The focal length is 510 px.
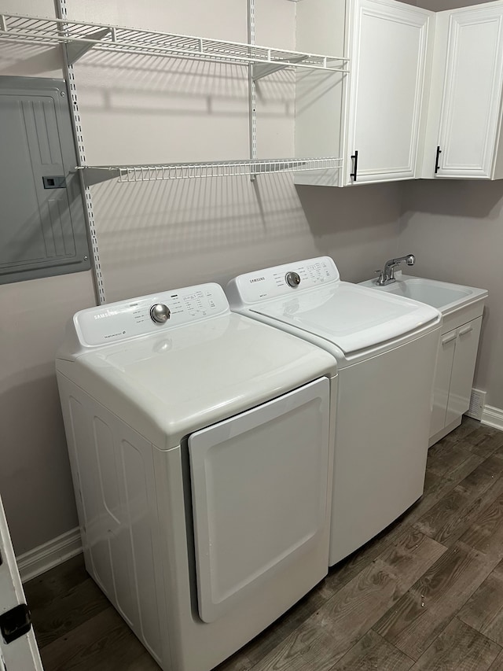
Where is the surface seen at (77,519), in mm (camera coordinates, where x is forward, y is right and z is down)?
(2043, -695, 734)

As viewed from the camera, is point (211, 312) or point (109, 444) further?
point (211, 312)

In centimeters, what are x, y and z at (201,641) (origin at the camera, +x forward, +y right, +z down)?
(149, -14, 89)

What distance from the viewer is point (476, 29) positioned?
7.38 ft

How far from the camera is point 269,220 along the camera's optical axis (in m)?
2.35

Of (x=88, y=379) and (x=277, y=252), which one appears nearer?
(x=88, y=379)

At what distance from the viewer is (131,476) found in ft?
4.58

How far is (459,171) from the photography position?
8.09ft

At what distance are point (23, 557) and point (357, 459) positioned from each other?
1.30 meters

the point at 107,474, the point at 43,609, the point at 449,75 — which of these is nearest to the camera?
the point at 107,474

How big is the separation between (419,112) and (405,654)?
7.42ft

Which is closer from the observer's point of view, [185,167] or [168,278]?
[185,167]

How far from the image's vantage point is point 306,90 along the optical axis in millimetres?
2238

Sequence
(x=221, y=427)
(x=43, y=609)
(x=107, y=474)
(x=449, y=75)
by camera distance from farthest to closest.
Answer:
(x=449, y=75)
(x=43, y=609)
(x=107, y=474)
(x=221, y=427)

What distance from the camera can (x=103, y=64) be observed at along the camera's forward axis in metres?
1.69

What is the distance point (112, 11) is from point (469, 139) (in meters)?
1.66

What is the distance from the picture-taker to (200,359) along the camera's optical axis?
5.06 ft

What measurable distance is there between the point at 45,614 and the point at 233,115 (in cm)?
201

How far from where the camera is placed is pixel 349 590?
1882 millimetres

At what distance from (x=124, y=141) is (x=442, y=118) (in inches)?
61.3

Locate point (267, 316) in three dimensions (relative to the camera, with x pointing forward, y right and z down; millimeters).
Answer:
(1931, 61, -71)

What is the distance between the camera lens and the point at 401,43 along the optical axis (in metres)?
2.23

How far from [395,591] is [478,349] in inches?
59.2
